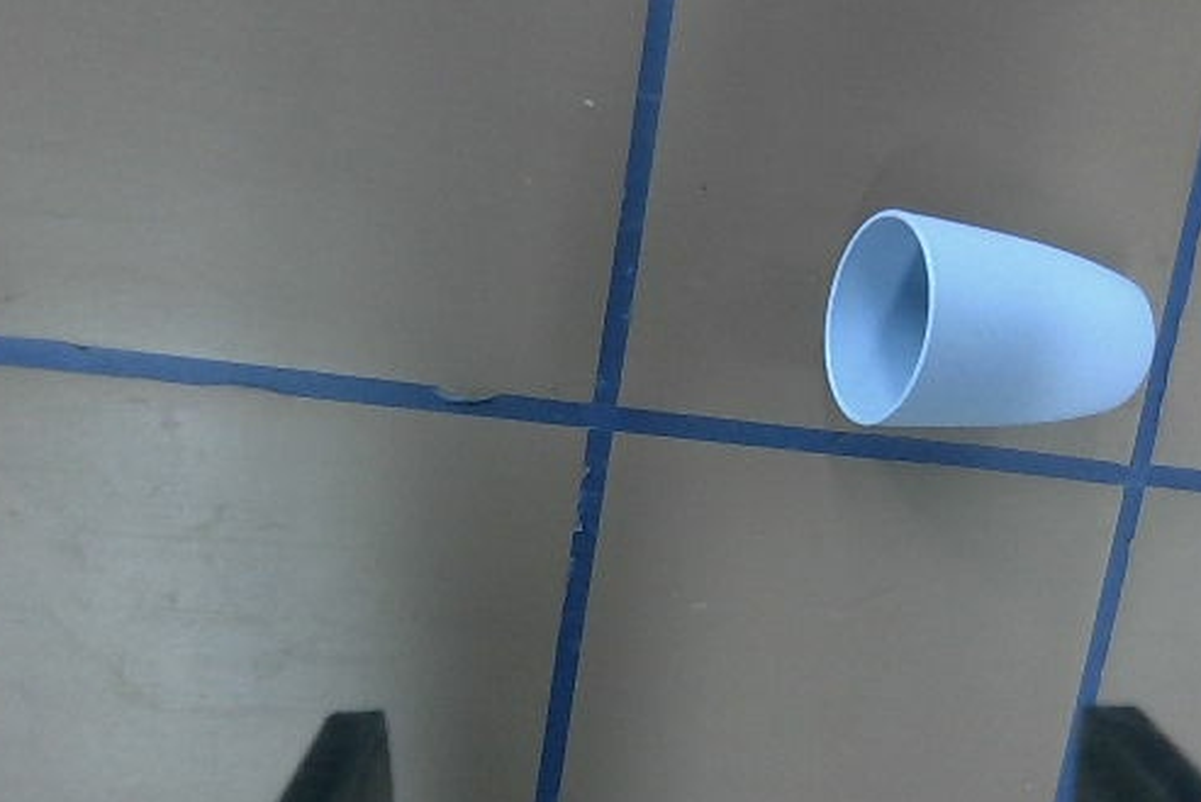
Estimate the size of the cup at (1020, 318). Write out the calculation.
Actual size ≈ 12.0 cm
Opposite edges: (827, 318), (1151, 318)
Size in pixels = 1151 - 827 = 324 px
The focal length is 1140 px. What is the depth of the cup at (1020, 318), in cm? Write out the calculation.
Depth = focal length * actual size / size in pixels = 1140 * 12.0 / 324 = 42.2 cm
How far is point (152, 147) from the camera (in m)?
0.393
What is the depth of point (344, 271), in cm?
41.4
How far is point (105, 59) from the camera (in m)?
0.385
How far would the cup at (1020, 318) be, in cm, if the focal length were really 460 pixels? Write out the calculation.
Depth = focal length * actual size / size in pixels = 460 * 12.0 / 324 = 17.0 cm
